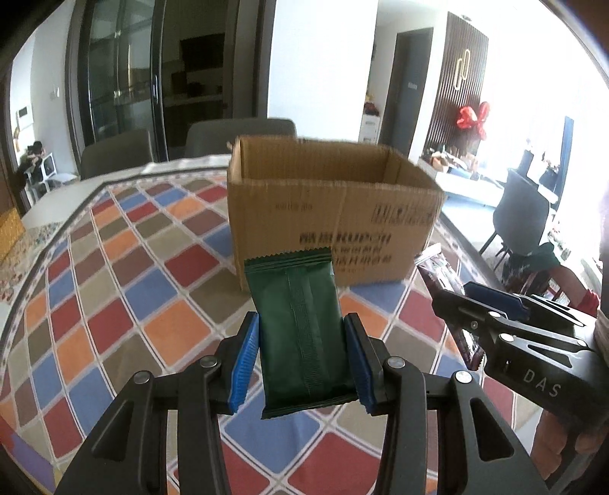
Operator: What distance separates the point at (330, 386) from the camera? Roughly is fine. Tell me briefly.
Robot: Depth: 4 inches.
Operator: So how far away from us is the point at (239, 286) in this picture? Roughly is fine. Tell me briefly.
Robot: Roughly 12 inches from the viewpoint.
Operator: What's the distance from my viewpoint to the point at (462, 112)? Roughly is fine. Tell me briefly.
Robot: About 67 inches from the camera.
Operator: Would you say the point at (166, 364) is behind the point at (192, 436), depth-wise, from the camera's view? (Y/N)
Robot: Y
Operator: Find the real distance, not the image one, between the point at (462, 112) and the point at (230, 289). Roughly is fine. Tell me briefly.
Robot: 112 inches
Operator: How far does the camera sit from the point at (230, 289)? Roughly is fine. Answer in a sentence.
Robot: I'd estimate 11 inches.
